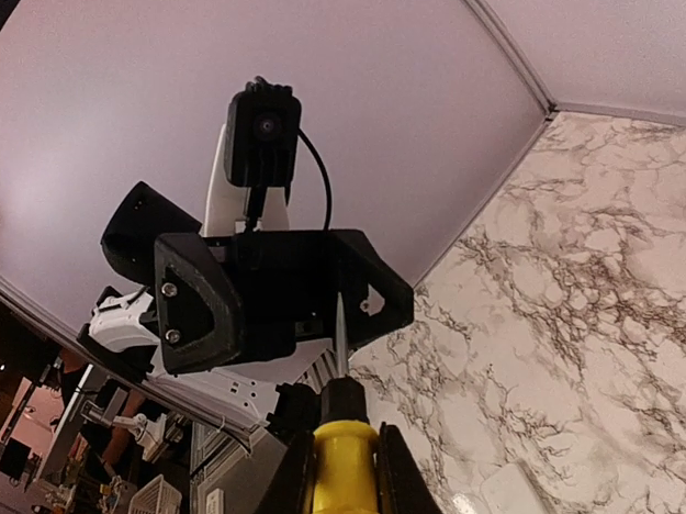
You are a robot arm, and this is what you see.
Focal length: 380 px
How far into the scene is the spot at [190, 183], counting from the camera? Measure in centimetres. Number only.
60.5

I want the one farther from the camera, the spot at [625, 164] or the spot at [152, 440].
spot at [152, 440]

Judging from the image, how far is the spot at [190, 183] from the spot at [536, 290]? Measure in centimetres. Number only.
57.3

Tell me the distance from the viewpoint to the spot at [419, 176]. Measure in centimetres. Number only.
71.6

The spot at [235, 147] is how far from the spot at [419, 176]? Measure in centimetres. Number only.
58.0

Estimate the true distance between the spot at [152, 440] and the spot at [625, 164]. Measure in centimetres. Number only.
155.2

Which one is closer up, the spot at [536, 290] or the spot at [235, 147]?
spot at [235, 147]

